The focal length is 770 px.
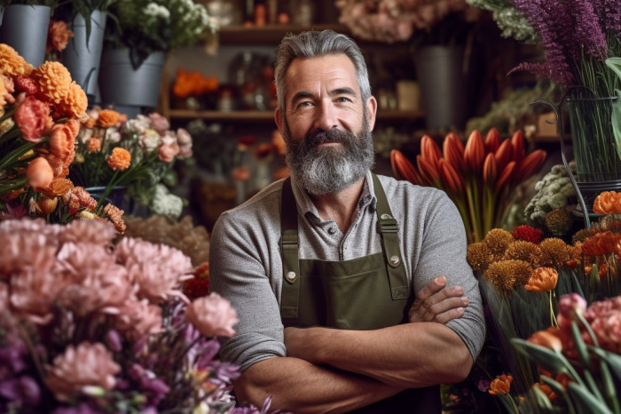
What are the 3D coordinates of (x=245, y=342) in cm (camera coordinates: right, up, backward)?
(-13, -27, -154)

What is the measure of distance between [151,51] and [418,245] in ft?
4.37

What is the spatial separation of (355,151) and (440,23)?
217cm

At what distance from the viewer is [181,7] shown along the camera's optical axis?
2604 mm

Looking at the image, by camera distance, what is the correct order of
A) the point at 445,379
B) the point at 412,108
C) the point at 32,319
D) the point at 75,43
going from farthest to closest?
the point at 412,108
the point at 75,43
the point at 445,379
the point at 32,319

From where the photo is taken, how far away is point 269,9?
470cm

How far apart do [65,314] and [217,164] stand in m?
3.97

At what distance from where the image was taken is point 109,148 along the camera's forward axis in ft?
7.45

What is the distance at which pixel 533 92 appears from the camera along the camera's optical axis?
291 centimetres

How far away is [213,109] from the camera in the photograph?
15.6 ft

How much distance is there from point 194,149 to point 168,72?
51 centimetres

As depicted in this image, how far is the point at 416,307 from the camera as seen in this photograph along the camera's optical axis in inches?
63.5

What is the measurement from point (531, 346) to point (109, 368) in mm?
473

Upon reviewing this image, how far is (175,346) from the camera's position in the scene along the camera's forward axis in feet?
2.93

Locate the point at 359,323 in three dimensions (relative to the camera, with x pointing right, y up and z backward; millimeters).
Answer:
(103, -245, -1624)

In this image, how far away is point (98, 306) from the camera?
0.82 m

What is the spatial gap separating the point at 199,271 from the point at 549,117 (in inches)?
48.3

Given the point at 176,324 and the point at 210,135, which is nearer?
the point at 176,324

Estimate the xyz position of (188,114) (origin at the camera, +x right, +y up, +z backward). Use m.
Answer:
(-0.73, 0.56, -4.65)

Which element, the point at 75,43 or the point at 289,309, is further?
the point at 75,43

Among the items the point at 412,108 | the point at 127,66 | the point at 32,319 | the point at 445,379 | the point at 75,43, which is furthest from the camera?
the point at 412,108

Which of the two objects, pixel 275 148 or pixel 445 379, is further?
pixel 275 148

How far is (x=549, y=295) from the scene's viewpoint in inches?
48.0
